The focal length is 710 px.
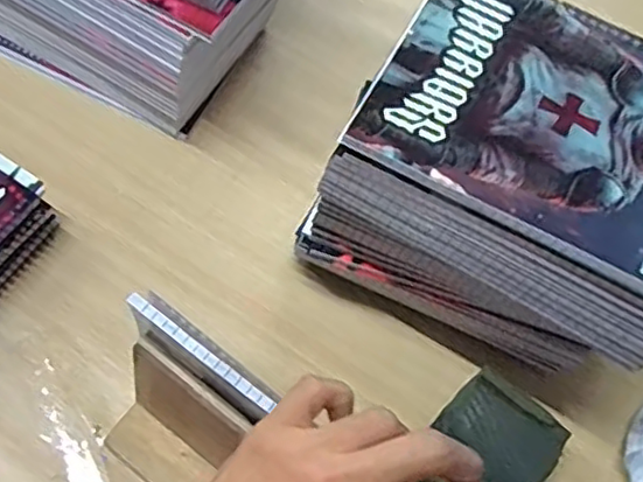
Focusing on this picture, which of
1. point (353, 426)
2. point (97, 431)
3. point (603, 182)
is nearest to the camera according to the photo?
point (353, 426)

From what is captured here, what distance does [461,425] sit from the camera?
1.574 ft

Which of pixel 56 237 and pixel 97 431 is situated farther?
pixel 56 237

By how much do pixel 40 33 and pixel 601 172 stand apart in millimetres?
422

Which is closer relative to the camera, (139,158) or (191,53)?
(191,53)

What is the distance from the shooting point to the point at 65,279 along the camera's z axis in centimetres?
49.4

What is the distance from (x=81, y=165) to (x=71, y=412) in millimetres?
199

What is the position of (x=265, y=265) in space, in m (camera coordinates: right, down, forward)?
(-0.043, 0.019, 0.530)

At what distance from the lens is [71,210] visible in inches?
20.40

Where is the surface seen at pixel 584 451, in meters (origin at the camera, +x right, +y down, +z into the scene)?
(0.174, 0.143, 0.503)

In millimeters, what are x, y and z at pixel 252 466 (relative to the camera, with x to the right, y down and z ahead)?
(-28, 93, 287)

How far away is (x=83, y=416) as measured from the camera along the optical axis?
1.470 ft

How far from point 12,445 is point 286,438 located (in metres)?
0.239

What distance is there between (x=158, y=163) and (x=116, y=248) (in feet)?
0.271

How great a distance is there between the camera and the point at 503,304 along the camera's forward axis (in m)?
0.475

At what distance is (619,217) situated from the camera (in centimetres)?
37.7

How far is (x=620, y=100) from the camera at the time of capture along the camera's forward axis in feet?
1.360

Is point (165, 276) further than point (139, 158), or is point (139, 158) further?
point (139, 158)

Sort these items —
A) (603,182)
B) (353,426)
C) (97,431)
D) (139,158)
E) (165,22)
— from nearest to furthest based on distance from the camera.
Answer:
(353,426), (603,182), (97,431), (165,22), (139,158)

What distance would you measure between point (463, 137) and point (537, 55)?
0.238ft

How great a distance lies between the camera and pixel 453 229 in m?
0.392

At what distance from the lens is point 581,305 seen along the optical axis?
396mm

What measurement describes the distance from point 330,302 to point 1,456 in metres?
0.252
